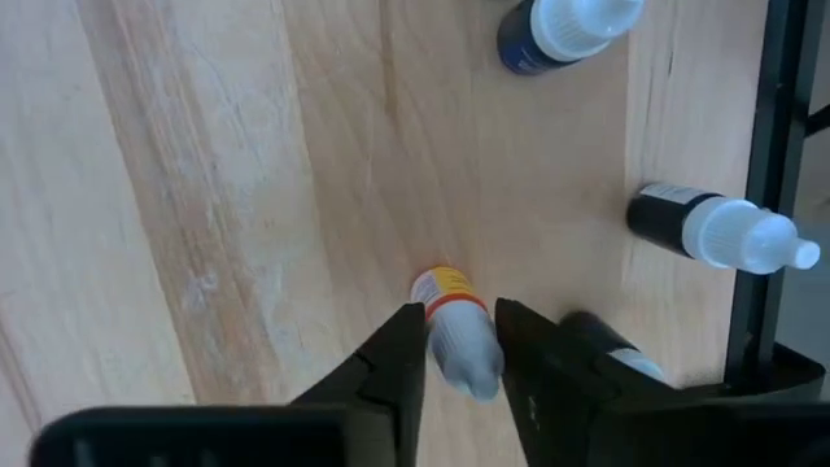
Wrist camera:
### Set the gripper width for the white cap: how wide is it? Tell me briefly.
1.4cm wide.

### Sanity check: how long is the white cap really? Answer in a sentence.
I'd put the white cap at 2.3cm.

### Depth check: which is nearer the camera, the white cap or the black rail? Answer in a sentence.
That's the white cap.

